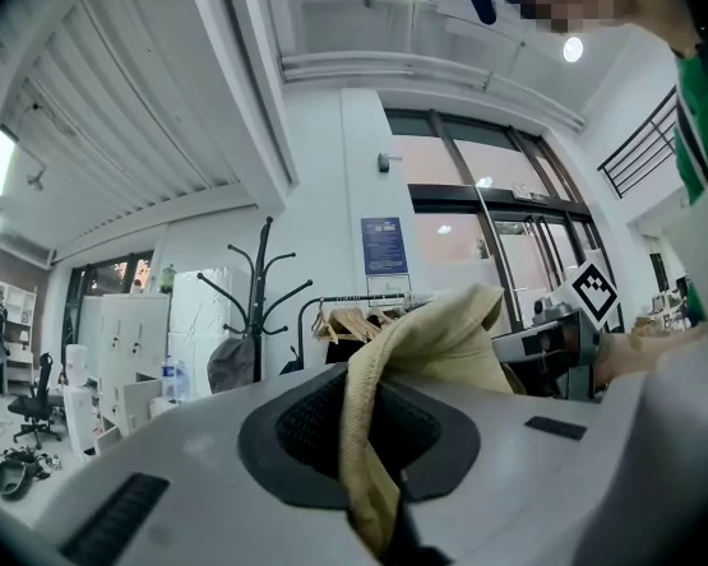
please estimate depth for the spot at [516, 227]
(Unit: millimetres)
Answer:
1855 mm
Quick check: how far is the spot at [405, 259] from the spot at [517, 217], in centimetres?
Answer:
179.1 cm
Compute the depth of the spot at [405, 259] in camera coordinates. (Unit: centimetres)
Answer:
134.2 cm
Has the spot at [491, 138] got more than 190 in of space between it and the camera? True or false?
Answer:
False
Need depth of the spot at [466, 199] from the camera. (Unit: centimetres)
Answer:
180.1 cm
